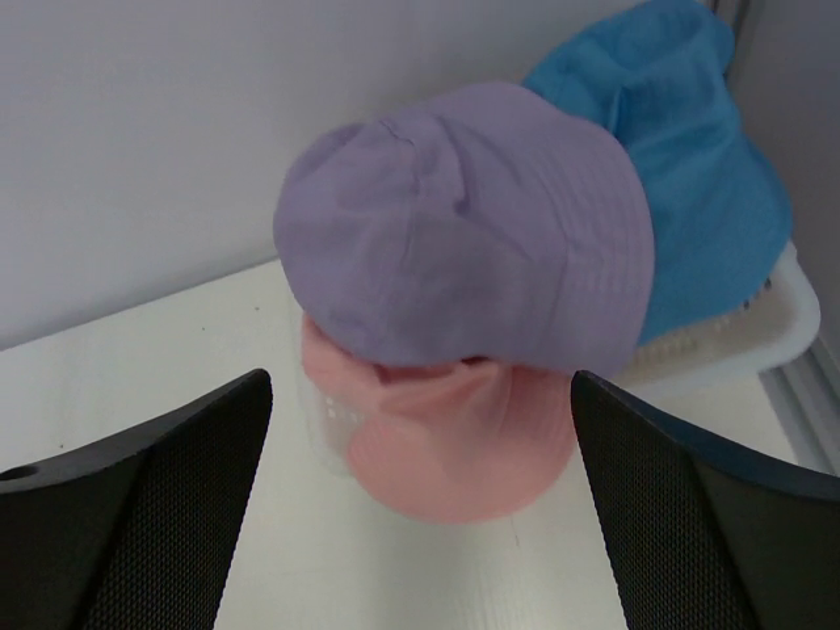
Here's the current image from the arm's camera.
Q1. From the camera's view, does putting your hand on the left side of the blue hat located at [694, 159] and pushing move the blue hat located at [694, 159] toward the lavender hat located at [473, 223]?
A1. no

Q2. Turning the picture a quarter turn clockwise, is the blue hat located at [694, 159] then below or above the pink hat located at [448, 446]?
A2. below

